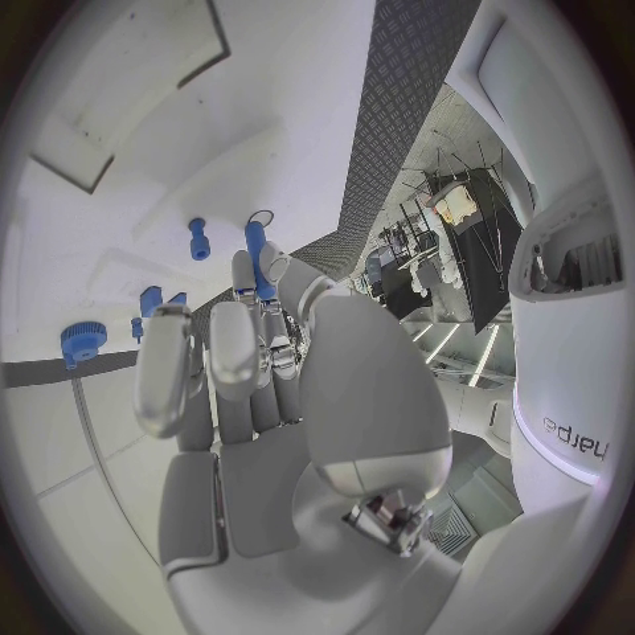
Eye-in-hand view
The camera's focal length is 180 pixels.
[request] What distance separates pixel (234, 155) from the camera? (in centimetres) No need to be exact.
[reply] Approx. 8 centimetres.
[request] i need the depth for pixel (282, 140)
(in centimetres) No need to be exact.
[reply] Approx. 8 centimetres.
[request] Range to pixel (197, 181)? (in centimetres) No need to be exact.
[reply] Approx. 8 centimetres.
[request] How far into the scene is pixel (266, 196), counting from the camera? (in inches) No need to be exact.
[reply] Approx. 5 inches.
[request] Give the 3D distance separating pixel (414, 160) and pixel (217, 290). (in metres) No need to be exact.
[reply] Approx. 1.86 metres.
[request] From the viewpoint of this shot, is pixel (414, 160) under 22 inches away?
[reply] Nope.
